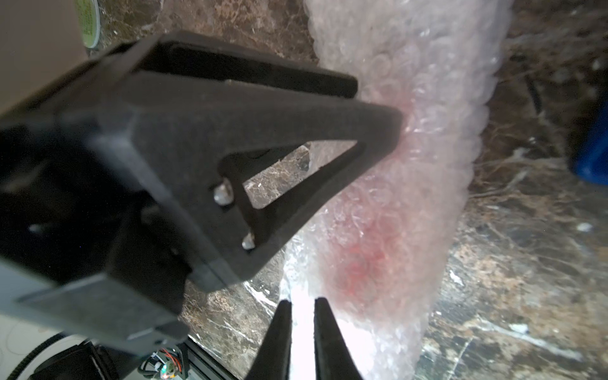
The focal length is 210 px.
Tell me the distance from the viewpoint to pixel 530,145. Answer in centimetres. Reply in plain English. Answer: Depth: 9.6 cm.
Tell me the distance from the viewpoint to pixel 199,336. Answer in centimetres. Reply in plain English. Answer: Depth: 31.0 cm.
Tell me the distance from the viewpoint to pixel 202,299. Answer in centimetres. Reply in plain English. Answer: Depth: 28.0 cm.
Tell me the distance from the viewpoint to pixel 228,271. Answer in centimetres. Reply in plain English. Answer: Depth: 7.0 cm.
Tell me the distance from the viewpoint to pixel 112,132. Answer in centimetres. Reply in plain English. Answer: Depth: 3.8 cm.
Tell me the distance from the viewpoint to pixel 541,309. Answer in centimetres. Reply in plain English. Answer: Depth: 10.8 cm.
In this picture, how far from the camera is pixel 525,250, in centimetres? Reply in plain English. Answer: 10.6 cm from the camera.
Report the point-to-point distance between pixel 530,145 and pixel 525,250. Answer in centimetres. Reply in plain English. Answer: It comes to 4.8 cm.
